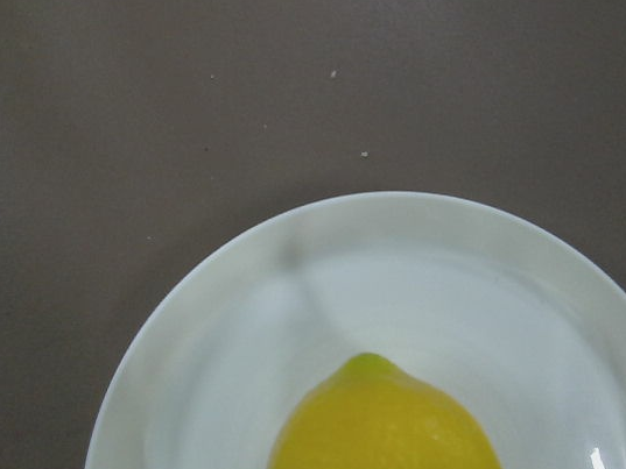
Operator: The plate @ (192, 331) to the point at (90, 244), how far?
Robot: Roughly 0.053 m.
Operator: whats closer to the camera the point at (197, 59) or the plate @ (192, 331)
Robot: The plate @ (192, 331).
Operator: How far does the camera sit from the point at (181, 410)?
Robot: Roughly 0.176 m.
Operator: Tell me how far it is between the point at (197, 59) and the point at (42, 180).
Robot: Roughly 0.072 m.
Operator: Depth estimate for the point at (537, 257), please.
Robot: Roughly 0.179 m.
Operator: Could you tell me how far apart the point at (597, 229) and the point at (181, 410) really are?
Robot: Roughly 0.157 m.
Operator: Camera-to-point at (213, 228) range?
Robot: Roughly 0.195 m.
